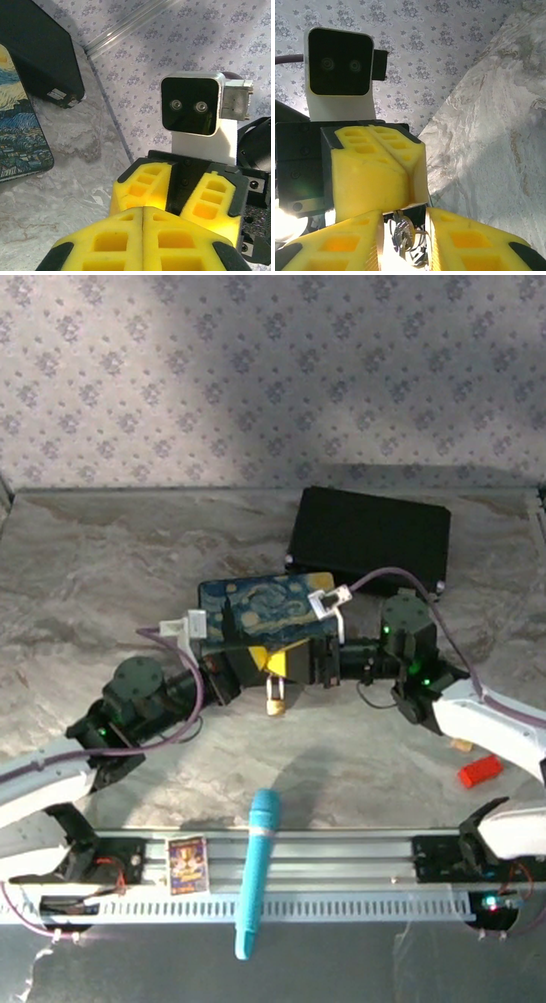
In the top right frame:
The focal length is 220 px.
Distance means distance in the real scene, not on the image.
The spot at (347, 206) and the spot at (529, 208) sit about twenty-seven centimetres from each other.
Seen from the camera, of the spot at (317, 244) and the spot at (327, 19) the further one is the spot at (327, 19).
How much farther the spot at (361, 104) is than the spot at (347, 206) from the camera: seven centimetres.
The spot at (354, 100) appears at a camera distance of sixteen centimetres.
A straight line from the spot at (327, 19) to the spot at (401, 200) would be sixty-two centimetres long.
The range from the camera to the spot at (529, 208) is twenty-nine centimetres.
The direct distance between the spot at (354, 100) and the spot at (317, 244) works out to eleven centimetres.
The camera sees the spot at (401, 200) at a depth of nine centimetres.
